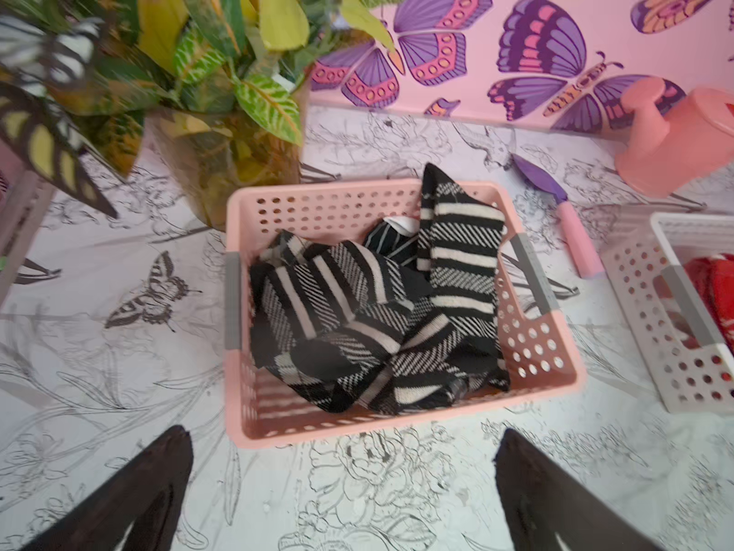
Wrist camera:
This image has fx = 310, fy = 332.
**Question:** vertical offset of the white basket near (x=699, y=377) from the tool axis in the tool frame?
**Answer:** down 14.5 cm

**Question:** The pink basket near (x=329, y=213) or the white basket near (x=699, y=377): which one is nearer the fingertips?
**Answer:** the pink basket

